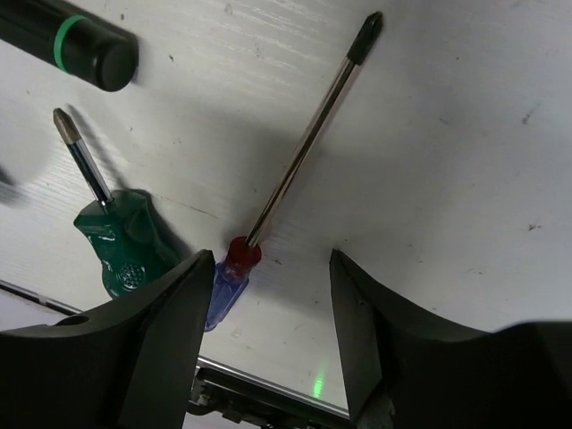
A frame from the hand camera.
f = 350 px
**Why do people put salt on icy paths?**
Salt lowers the freezing point of water, which helps the ice melt.

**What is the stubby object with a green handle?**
A screwdriver

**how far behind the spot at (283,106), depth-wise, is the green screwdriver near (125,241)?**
about 34 millimetres

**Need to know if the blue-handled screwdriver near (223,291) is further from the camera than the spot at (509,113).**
yes

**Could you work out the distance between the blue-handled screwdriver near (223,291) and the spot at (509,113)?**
about 128 millimetres

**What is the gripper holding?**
Nothing

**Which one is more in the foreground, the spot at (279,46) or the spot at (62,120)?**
the spot at (279,46)

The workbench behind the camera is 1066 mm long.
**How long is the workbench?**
1066 mm

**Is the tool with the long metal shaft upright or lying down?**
It is lying down.

